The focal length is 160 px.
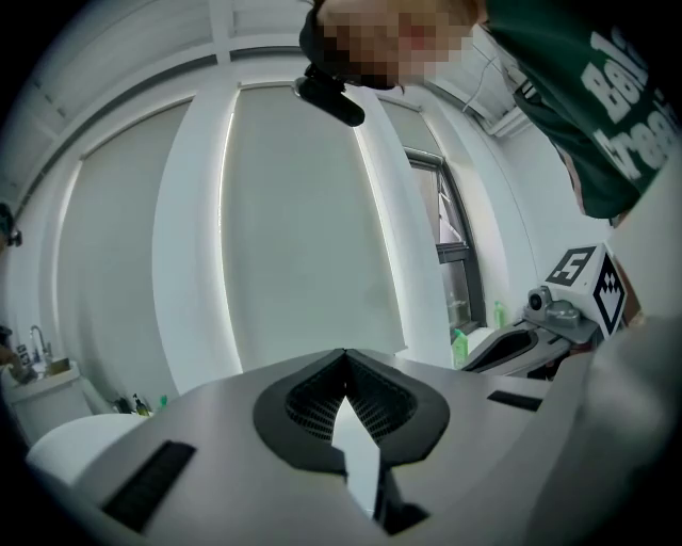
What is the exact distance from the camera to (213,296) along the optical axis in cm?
49.8

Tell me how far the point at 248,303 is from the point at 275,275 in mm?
163

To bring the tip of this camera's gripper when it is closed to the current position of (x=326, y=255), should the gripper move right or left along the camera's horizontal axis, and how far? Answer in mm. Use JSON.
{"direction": "left", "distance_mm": 76}

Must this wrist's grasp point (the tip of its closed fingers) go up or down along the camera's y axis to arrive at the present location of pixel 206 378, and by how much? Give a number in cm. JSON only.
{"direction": "down", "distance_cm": 31.6}

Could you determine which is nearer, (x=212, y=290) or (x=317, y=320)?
(x=212, y=290)

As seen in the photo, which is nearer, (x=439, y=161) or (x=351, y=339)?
(x=351, y=339)

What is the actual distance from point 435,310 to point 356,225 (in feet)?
1.772

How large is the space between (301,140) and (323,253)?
65.7 centimetres

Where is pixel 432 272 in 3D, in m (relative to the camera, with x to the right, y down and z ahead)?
(0.393, 0.003, 0.648)

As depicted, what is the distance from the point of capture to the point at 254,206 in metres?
0.646

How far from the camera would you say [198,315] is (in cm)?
42.1

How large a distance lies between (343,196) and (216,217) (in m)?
0.595

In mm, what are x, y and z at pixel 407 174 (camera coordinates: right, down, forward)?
(312, -463, 665)

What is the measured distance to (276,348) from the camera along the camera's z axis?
61.9 cm

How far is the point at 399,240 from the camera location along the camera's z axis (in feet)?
2.335

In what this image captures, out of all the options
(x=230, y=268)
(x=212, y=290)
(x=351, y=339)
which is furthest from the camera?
(x=351, y=339)

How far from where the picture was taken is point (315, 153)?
742mm

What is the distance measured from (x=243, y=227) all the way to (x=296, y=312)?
44.1cm

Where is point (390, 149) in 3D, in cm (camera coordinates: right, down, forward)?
(23.9, -60.0, 66.2)

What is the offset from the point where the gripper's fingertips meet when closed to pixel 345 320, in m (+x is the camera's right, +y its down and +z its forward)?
(0.010, 0.166, 0.597)

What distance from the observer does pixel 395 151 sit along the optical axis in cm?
66.5

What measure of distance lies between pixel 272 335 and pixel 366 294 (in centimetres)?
45.5

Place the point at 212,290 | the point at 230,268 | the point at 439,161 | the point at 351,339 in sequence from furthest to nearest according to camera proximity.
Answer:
the point at 439,161 > the point at 351,339 > the point at 230,268 > the point at 212,290

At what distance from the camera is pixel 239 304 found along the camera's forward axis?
60.2 cm

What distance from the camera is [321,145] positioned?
0.754 meters

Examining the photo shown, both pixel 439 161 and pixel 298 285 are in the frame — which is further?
pixel 439 161

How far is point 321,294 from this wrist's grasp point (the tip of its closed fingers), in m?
0.594
